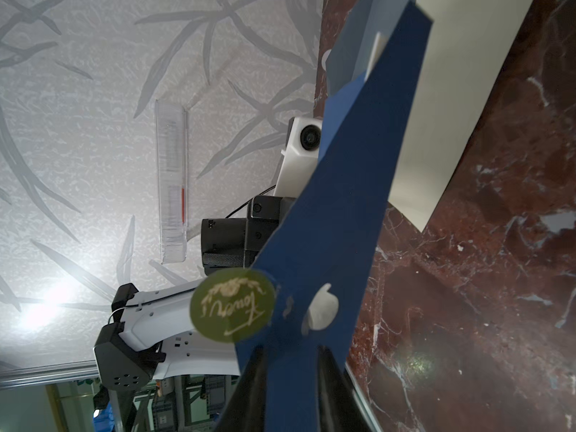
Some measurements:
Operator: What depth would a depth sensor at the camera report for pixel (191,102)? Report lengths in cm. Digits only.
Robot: 62
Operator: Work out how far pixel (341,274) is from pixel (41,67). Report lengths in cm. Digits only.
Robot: 78
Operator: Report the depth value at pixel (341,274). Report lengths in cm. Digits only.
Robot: 11
